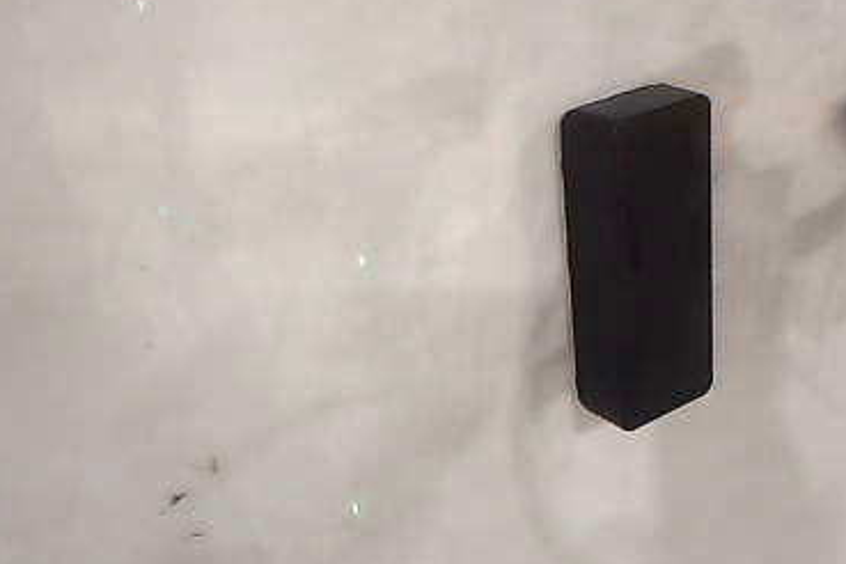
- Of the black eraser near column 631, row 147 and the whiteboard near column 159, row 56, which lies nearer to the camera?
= whiteboard
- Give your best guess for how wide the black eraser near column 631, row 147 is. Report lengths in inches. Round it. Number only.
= 2
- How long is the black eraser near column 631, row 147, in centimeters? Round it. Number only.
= 13
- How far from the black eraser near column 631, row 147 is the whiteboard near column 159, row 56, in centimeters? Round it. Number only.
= 16
